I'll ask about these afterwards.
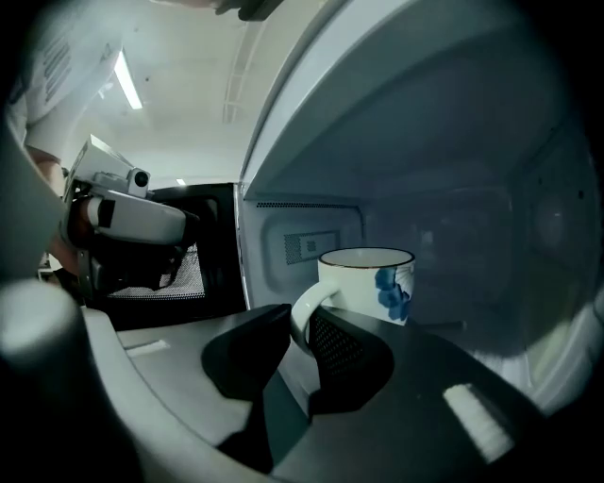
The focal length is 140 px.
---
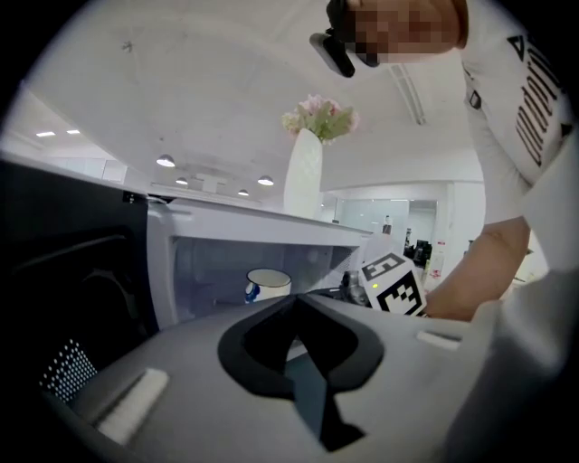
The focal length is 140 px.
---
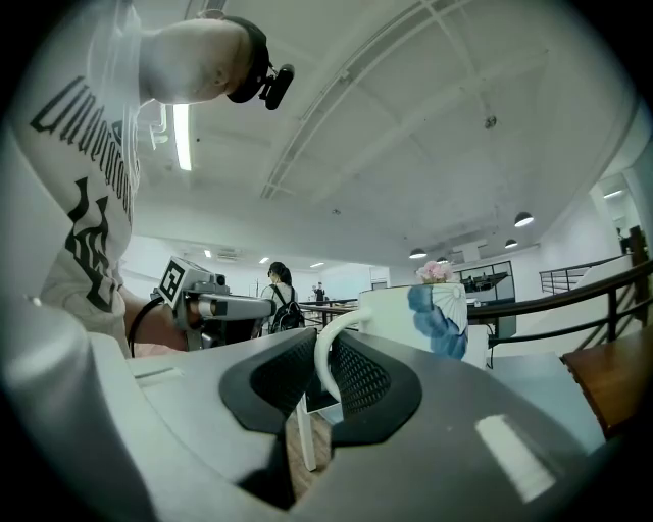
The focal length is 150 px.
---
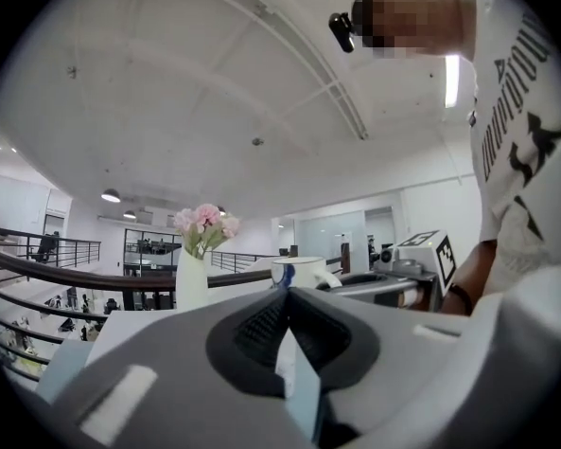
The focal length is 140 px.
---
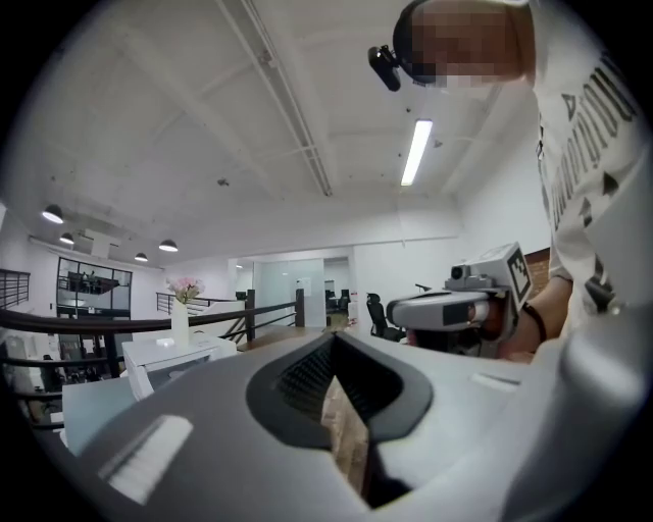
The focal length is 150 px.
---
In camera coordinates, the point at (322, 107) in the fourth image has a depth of 2.09 m.
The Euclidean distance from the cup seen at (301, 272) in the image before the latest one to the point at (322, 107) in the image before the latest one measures 3.01 m.
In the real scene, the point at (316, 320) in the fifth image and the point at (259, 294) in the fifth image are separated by 2.23 m, point to point.
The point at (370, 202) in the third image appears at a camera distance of 4.04 m.
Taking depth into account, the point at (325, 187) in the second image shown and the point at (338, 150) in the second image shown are 1.14 m apart.
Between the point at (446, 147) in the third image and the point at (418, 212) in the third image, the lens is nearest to the point at (446, 147) in the third image.
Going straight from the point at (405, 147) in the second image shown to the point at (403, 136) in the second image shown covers 0.30 m.
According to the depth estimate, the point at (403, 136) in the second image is 2.04 m from the camera.
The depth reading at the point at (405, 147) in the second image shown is 2.05 m.
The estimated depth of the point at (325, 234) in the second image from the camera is 0.18 m.
